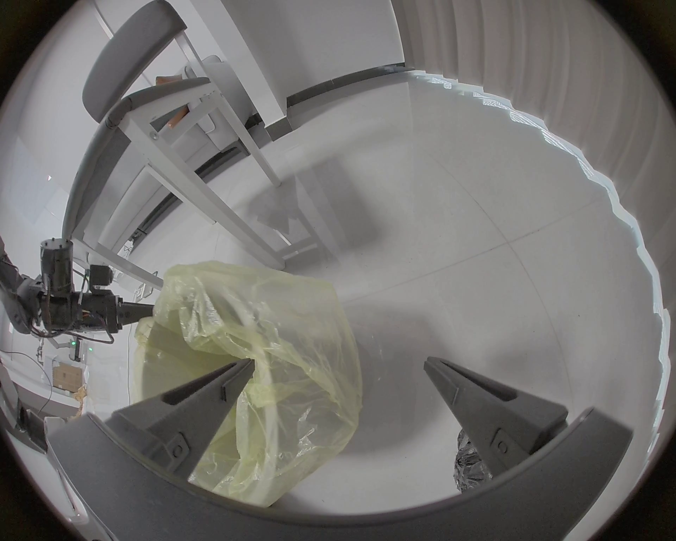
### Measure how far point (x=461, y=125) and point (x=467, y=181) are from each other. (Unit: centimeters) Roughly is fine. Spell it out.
thirty-seven centimetres

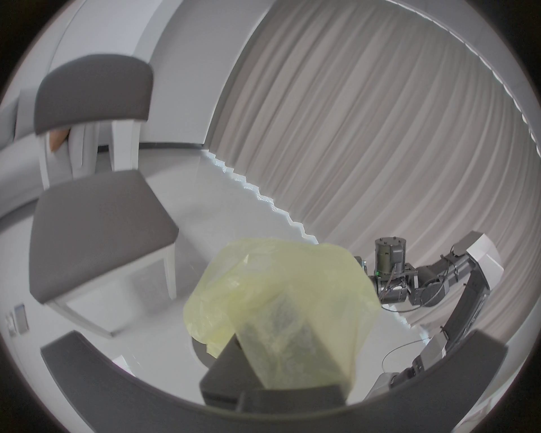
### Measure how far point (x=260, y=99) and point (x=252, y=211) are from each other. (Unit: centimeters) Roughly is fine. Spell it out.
one hundred nineteen centimetres

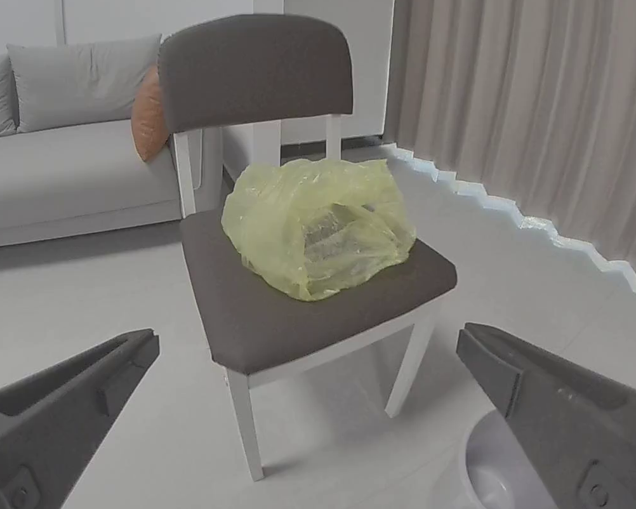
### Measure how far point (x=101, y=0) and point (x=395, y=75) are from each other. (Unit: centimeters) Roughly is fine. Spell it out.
one hundred eighty-seven centimetres

